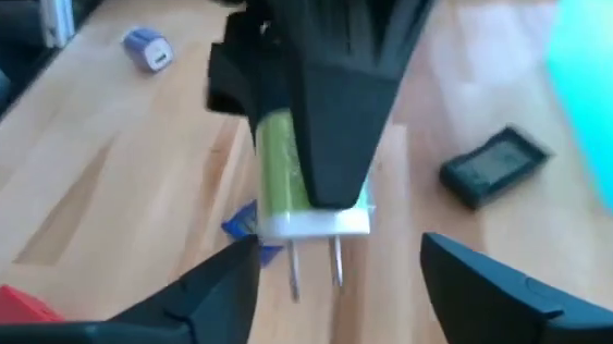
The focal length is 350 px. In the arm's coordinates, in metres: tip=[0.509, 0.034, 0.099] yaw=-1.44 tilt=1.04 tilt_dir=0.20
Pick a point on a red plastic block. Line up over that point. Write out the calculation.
Red plastic block: pixel (10, 307)
Where the gripper would land: (348, 246)
Gap right in the picture: about -0.181 m
Gap up in the picture: about 0.012 m, after correcting for the viewing angle (in raw pixels, the point is below the landing spot)
Picture right, in the arm's axes = (cos(yaw), sin(yaw)) = (cos(-1.44), sin(-1.44)) = (0.130, -0.991)
Picture up, in the arm's axes = (-sin(yaw), cos(yaw)) = (0.991, 0.130)
Move = gap right * picture right + gap up * picture up = -0.181 * (0.130, -0.991) + 0.012 * (0.991, 0.130) = (-0.012, 0.181) m
New position = tip + move = (0.509, 0.034) + (-0.012, 0.181) = (0.497, 0.215) m
Length of the move = sqrt((-0.012)^2 + 0.181^2) = 0.181 m
Lined up already (within 0.02 m)? 0.181 >= 0.02, so no
